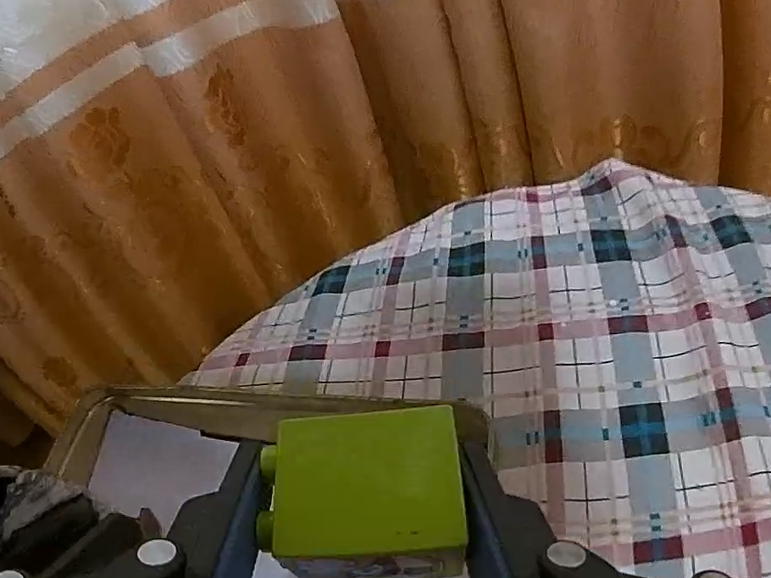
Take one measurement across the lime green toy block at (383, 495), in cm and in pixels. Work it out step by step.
Real size ≈ 3.7 cm
Edge pixels: (269, 506), (464, 489)
Size in the image = √((464 − 269)² + (506 − 489)²) = 196 px
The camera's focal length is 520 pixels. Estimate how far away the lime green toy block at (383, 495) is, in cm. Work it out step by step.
Depth = focal length × real size / size in the image = 520 × 3.7 / 196 = 9.8 cm
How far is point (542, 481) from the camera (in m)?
0.195
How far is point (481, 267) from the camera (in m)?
0.274
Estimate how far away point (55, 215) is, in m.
0.609
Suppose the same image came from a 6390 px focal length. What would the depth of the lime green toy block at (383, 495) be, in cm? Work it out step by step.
Depth = focal length × real size / size in the image = 6390 × 3.7 / 196 = 120.6 cm
